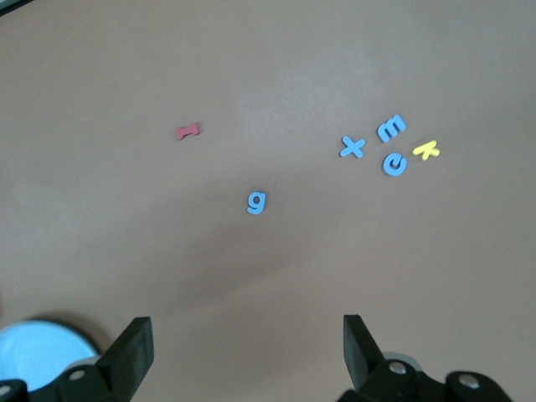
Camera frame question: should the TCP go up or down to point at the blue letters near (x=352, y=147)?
up
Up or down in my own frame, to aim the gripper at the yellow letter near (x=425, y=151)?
up
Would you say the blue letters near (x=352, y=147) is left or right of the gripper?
right
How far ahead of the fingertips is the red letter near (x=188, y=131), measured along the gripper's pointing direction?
32.3 cm
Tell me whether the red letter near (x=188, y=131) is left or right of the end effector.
left
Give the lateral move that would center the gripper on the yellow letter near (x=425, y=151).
right by 23.9 cm
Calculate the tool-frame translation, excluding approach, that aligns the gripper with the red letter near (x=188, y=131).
left by 10.5 cm / up by 12.5 cm
